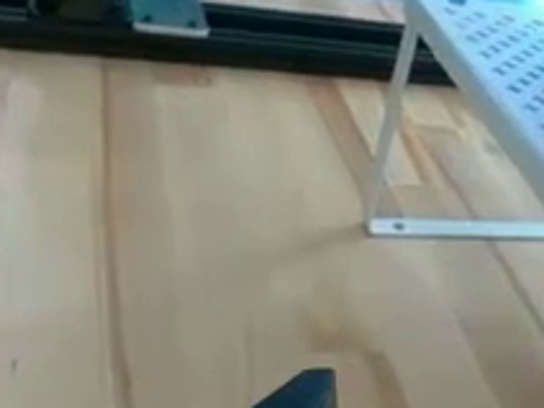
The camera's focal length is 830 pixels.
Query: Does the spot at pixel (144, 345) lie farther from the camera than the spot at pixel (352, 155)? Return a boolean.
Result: False
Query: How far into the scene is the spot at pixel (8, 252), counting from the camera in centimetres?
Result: 41.7
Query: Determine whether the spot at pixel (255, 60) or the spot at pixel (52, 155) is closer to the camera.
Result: spot at pixel (52, 155)
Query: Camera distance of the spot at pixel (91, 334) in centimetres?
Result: 37.6
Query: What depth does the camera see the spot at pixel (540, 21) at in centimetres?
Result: 40.2
